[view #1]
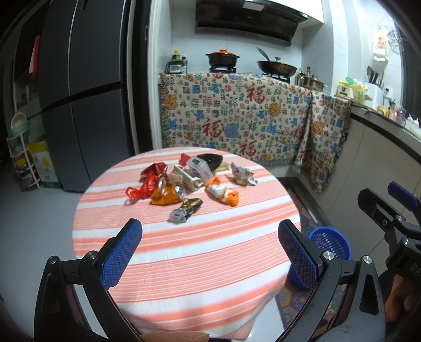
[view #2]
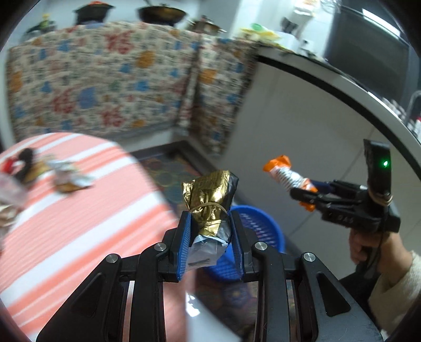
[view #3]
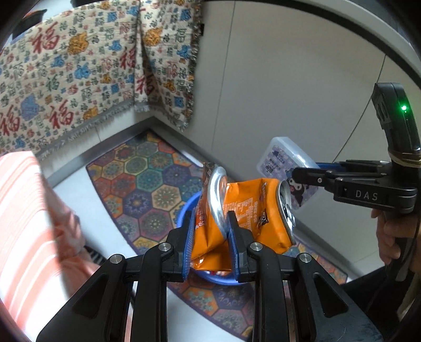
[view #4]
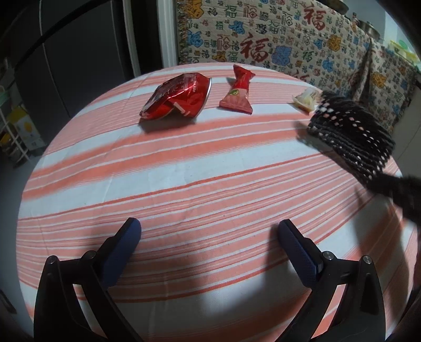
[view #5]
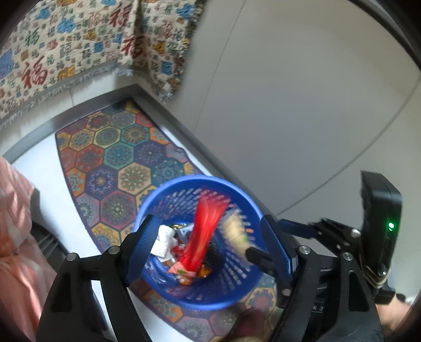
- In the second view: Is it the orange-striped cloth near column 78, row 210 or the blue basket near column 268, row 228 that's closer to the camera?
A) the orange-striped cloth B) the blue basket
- A
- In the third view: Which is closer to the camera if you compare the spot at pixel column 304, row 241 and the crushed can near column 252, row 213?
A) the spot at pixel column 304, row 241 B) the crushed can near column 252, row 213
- B
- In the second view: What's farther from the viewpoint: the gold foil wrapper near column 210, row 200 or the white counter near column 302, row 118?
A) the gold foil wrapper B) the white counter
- B
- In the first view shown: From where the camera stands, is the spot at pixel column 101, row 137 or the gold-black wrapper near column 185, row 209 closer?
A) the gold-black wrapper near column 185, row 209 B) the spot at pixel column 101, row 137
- A
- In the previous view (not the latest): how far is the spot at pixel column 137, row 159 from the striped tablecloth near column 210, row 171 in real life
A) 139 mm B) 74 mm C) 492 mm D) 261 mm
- B
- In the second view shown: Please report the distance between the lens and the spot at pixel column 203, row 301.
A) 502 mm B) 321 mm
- A
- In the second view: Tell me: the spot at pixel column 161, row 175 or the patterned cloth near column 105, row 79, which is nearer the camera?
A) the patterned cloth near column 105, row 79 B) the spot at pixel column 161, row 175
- A
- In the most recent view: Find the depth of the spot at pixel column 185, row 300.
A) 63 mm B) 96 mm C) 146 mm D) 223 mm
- D
